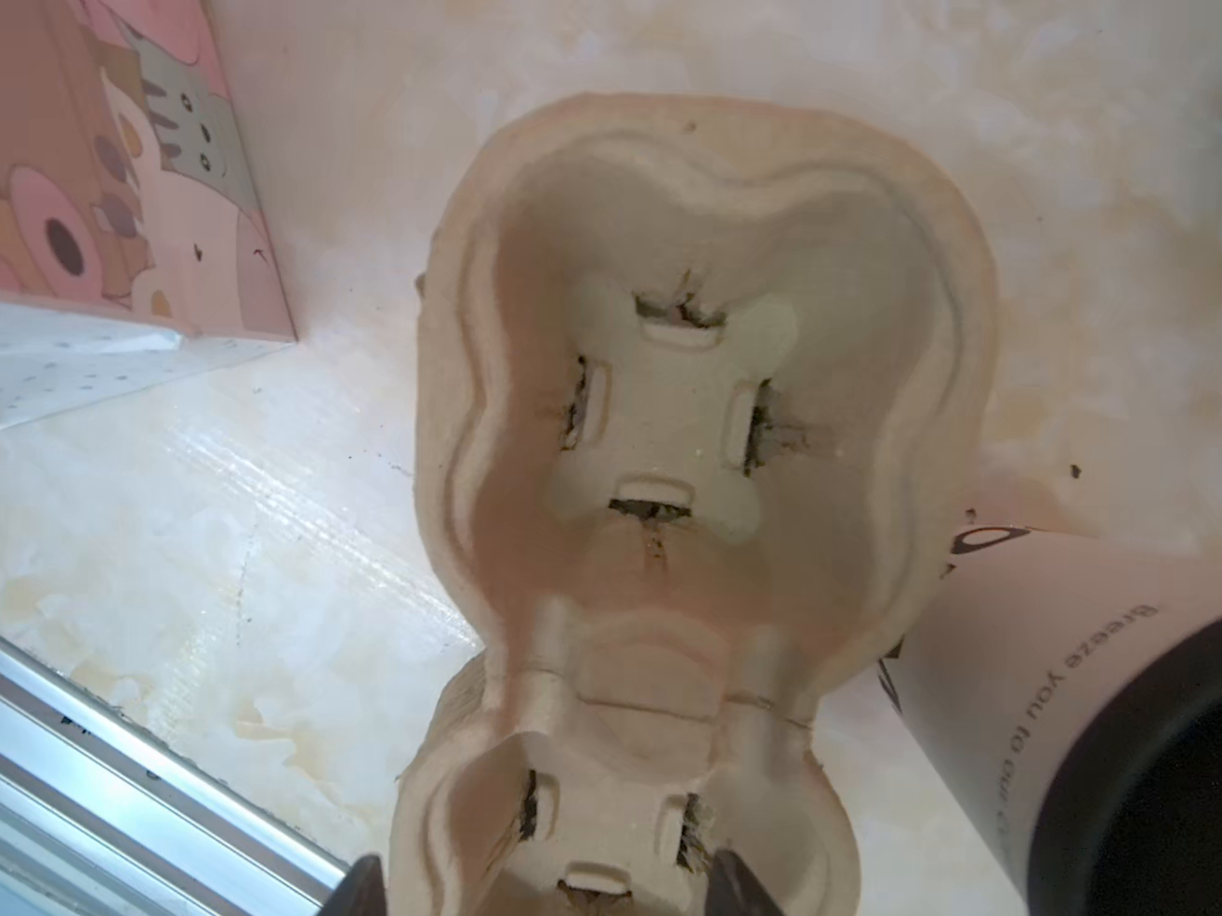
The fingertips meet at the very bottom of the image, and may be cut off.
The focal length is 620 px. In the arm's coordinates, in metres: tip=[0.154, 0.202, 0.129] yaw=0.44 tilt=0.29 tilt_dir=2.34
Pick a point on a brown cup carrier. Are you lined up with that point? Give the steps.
Brown cup carrier: at (704, 331)
Spot straight below the gripper: (571, 618)
Offset right in the image ≈ 0.035 m
Offset up in the image ≈ 0.083 m
Image right, in the arm's axes = (cos(yaw), sin(yaw)) = (cos(0.44), sin(0.44)) = (0.905, 0.426)
Image up, in the arm's axes = (-sin(yaw), cos(yaw)) = (-0.426, 0.905)
Move = offset right × image right + offset up × image up = 0.035 × (0.905, 0.426) + 0.083 × (-0.426, 0.905) = (-0.004, 0.090) m
Target = tip + move = (0.154, 0.202) + (-0.004, 0.090) = (0.150, 0.292) m
Distance to move = √((-0.004)² + 0.090²) = 0.090 m
Lined up (within 0.02 m)? 0.090 ≥ 0.02, so no
